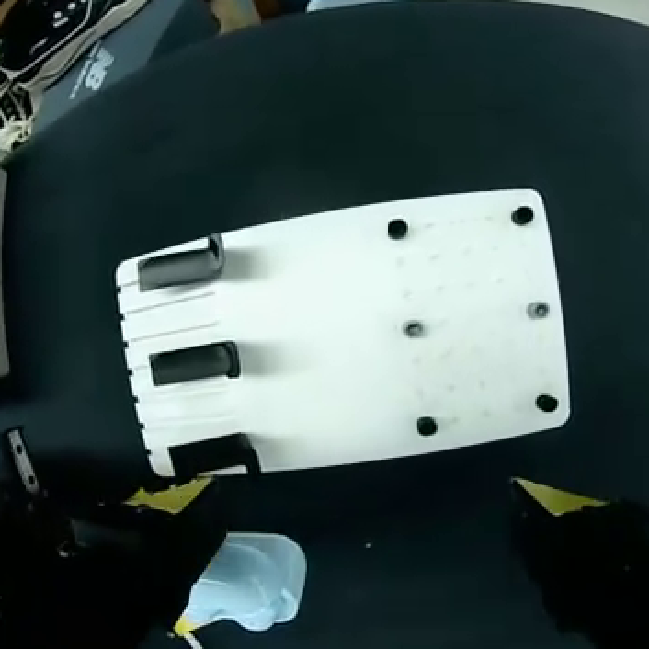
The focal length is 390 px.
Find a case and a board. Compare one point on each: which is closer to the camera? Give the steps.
Case: pixel (243, 581), depth ~ 9.2 cm
Board: pixel (359, 331), depth ~ 23.4 cm
Depths: 9.2 < 23.4
Answer: case
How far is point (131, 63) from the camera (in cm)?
35.4
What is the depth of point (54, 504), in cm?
26.3
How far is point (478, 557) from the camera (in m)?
0.252
